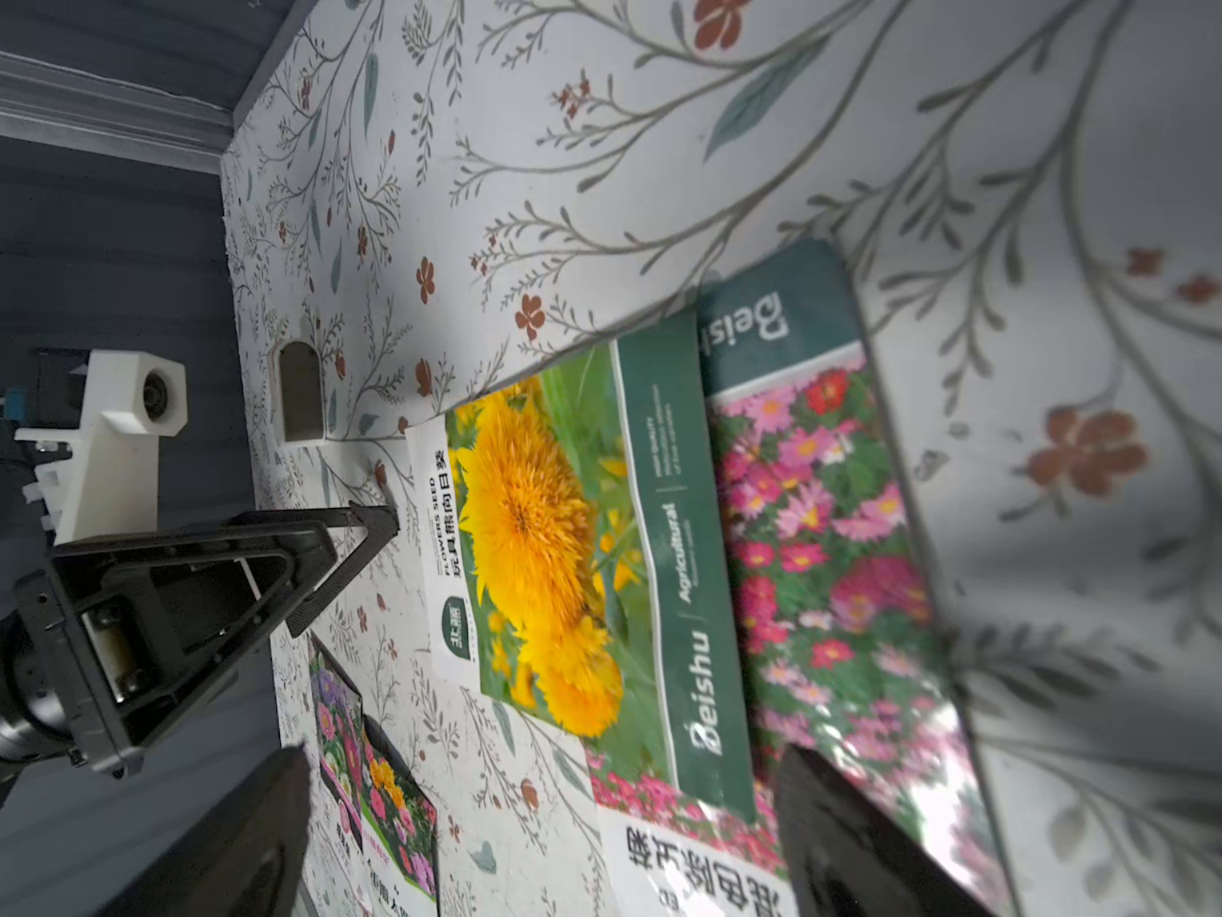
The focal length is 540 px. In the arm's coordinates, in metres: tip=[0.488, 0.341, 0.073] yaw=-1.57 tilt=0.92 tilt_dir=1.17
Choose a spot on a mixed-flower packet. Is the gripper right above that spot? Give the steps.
Mixed-flower packet: pixel (848, 685)
Where the gripper would land: (733, 673)
Error right in the image: about 0.025 m
Error up in the image: about 0.007 m (measured in the arm's xy plane; from this camera angle, the point appears below the landing spot)
Image right, in the arm's axes = (cos(yaw), sin(yaw)) = (cos(-1.57), sin(-1.57)) = (0.001, -1.000)
Image up, in the arm's axes = (-sin(yaw), cos(yaw)) = (1.000, 0.001)
Move = error right * image right + error up * image up = 0.025 * (0.001, -1.000) + 0.007 * (1.000, 0.001) = (0.007, -0.025) m
Goal = tip + move = (0.488, 0.341) + (0.007, -0.025) = (0.495, 0.316) m
Distance to move = sqrt(0.007^2 + (-0.025)^2) = 0.026 m
Lined up (within 0.02 m)? 0.026 >= 0.02, so no
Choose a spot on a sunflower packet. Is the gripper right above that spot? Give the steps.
Sunflower packet: pixel (577, 574)
Where the gripper would land: (733, 673)
Error right in the image: about -0.057 m
Error up in the image: about 0.008 m
Image right, in the arm's axes = (cos(yaw), sin(yaw)) = (cos(-1.57), sin(-1.57)) = (0.001, -1.000)
Image up, in the arm's axes = (-sin(yaw), cos(yaw)) = (1.000, 0.001)
Move = error right * image right + error up * image up = -0.057 * (0.001, -1.000) + 0.008 * (1.000, 0.001) = (0.008, 0.057) m
Goal = tip + move = (0.488, 0.341) + (0.008, 0.057) = (0.496, 0.398) m
Distance to move = sqrt(0.008^2 + 0.057^2) = 0.058 m
Lined up (within 0.02 m)? 0.058 >= 0.02, so no
